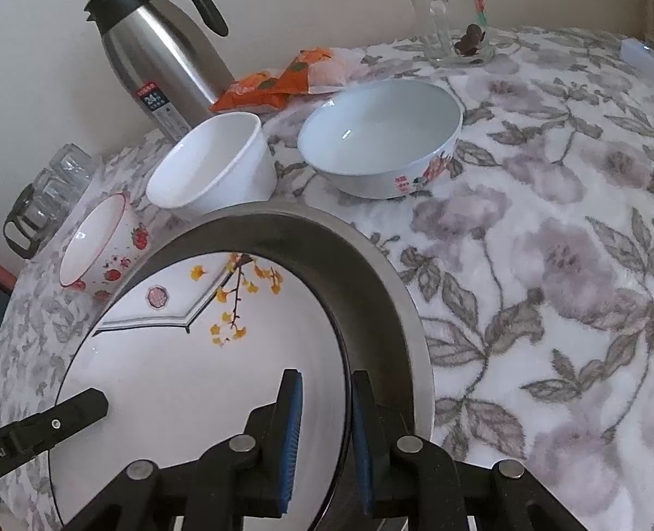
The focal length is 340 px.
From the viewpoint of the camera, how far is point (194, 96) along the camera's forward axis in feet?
1.178

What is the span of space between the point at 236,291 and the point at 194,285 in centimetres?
3.1

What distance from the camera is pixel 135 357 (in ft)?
0.572

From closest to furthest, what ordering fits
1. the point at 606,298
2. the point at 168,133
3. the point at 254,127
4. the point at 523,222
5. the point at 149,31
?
1. the point at 606,298
2. the point at 523,222
3. the point at 254,127
4. the point at 149,31
5. the point at 168,133

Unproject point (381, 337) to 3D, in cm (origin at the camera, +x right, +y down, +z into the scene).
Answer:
(2.2, 2.8, 13.0)

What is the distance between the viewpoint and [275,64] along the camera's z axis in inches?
18.52

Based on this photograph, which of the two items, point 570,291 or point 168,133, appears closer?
point 570,291

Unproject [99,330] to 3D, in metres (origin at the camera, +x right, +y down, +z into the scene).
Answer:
(-0.146, 0.039, 0.176)

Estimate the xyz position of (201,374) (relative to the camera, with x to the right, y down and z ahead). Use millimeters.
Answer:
(-67, 57, 163)

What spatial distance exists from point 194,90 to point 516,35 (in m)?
0.431

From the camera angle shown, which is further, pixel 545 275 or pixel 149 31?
pixel 149 31

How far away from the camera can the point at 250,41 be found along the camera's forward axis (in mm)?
436

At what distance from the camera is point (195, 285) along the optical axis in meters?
0.182

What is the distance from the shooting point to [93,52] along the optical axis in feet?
1.343

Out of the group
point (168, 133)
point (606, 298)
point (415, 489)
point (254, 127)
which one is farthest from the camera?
point (168, 133)

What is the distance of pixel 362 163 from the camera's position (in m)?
0.236

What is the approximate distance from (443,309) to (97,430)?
219 millimetres

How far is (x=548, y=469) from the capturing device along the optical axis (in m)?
0.114

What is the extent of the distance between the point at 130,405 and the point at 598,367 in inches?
10.46

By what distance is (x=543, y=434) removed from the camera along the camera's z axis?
0.413ft

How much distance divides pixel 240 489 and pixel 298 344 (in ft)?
0.279

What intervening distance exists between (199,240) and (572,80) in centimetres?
39.0

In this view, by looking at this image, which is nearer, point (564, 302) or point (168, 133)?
point (564, 302)
